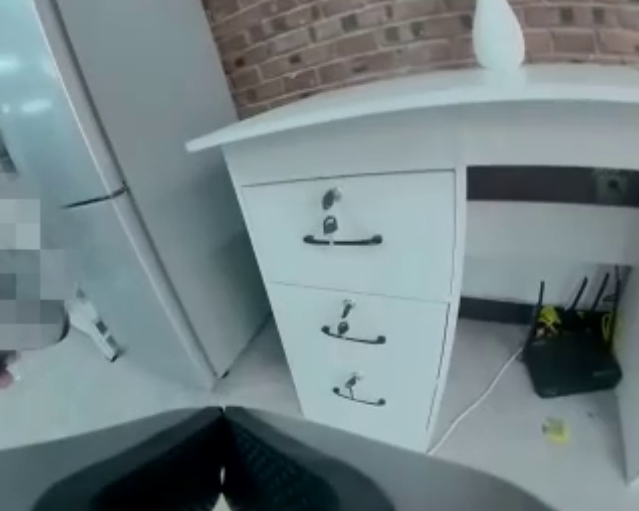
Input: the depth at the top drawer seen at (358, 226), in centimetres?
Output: The camera is 43.0 cm from the top drawer seen at (358, 226).
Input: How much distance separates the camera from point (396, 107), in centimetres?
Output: Its depth is about 28.0 cm.
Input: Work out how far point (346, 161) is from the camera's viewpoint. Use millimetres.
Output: I'd estimate 386 mm.
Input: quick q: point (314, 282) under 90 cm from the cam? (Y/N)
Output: Y.
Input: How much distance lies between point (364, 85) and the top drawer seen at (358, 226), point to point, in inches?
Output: About 20.6 in apart.
